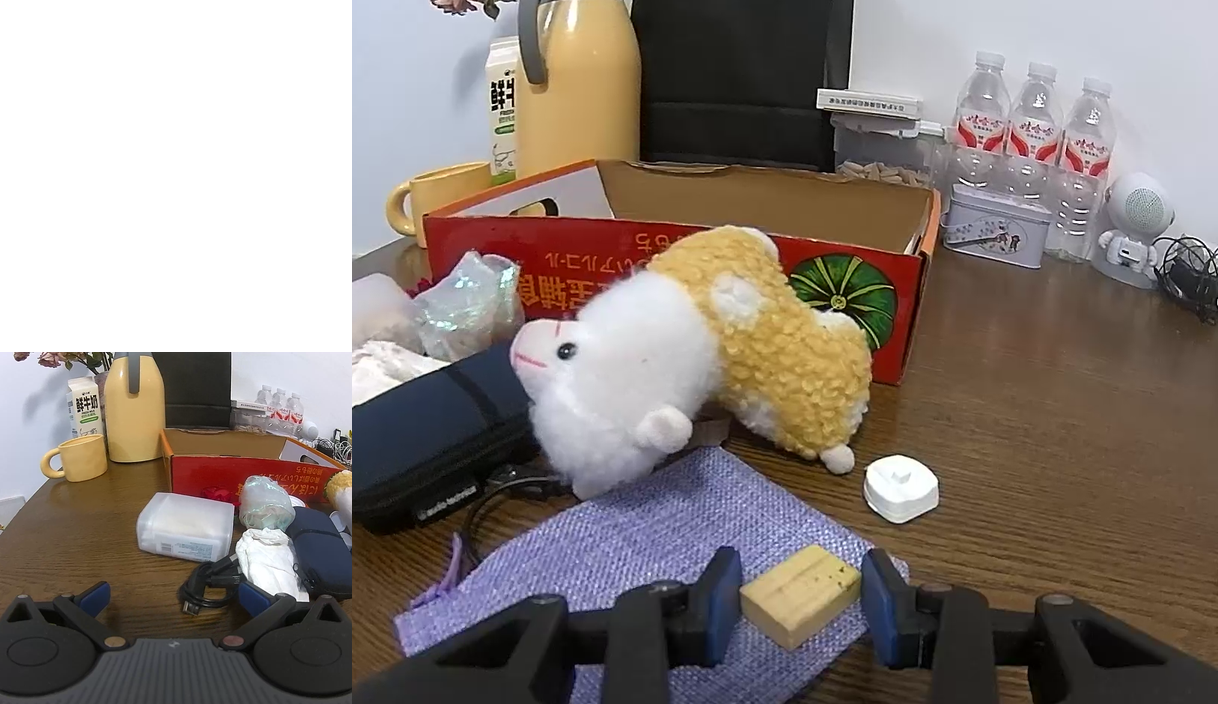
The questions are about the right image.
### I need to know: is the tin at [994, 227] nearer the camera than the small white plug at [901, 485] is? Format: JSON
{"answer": false}

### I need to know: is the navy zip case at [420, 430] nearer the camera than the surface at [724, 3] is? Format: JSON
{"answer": true}

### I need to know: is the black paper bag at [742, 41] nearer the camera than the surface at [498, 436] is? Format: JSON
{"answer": false}

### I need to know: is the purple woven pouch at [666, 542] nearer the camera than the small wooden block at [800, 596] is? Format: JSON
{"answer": false}

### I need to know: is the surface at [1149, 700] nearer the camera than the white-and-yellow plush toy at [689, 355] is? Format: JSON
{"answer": true}

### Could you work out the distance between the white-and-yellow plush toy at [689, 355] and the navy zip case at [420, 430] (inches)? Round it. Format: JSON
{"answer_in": 4}

